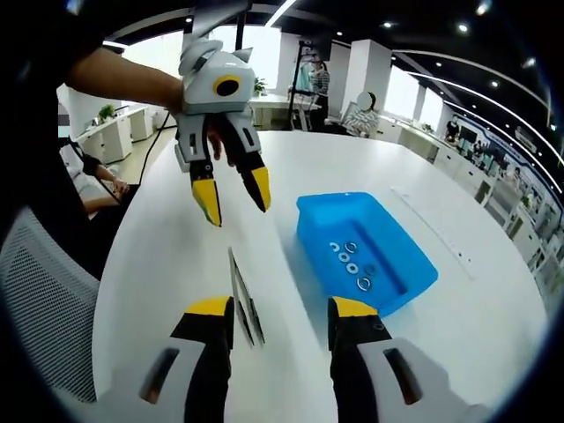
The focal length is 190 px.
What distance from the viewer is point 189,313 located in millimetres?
82

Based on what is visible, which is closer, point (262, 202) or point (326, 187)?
point (262, 202)

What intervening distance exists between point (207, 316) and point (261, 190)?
5.67 inches

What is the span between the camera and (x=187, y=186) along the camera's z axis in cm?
32.4

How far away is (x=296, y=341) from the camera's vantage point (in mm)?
145

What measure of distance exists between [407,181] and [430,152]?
3.188m

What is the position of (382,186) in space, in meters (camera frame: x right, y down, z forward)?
(0.244, -0.072, 0.408)

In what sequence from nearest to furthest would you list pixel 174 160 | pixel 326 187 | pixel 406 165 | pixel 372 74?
1. pixel 326 187
2. pixel 174 160
3. pixel 406 165
4. pixel 372 74

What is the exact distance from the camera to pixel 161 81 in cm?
15.6

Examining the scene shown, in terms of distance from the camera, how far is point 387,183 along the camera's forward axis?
0.424 metres

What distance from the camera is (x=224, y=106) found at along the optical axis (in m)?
0.174

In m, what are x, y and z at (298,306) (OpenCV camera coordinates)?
(0.016, 0.093, 0.175)

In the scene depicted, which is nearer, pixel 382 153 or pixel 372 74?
pixel 382 153

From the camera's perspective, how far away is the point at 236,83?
14.5cm

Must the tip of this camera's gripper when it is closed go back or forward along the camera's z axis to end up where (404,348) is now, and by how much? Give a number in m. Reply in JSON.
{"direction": "back", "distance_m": 0.080}

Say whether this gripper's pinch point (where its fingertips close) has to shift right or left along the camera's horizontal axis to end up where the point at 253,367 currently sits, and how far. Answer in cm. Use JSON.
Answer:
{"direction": "left", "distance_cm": 2.9}

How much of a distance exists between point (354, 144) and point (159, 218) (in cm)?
71.6

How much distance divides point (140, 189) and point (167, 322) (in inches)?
11.57

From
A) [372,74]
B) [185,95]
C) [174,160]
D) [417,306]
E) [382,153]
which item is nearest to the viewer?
[185,95]

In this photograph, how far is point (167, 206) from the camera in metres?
0.273

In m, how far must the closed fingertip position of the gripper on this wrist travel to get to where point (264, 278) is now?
0.076

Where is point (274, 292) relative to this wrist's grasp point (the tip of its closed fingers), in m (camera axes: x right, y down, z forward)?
(-0.012, 0.019, 0.060)

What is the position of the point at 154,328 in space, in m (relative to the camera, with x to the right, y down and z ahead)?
(-0.128, 0.113, 0.128)

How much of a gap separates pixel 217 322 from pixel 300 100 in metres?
2.226

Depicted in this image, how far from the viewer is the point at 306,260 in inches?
8.79

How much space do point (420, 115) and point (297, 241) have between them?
6202mm

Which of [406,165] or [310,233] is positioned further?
[406,165]
